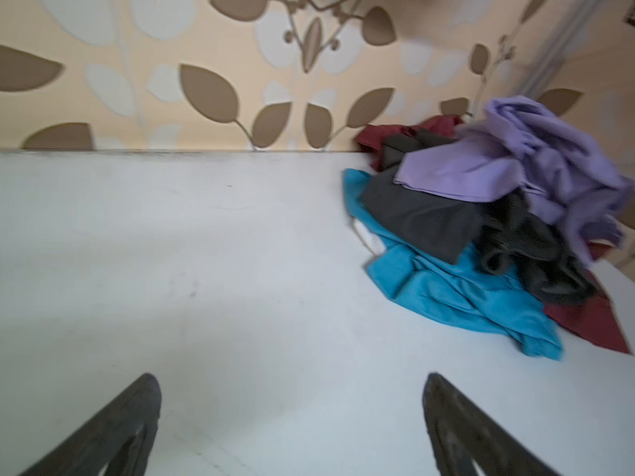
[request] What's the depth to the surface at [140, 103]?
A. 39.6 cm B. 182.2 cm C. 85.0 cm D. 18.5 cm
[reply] A. 39.6 cm
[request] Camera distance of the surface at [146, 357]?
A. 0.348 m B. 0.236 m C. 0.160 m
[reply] B. 0.236 m
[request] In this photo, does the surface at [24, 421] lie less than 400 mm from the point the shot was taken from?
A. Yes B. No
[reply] A. Yes
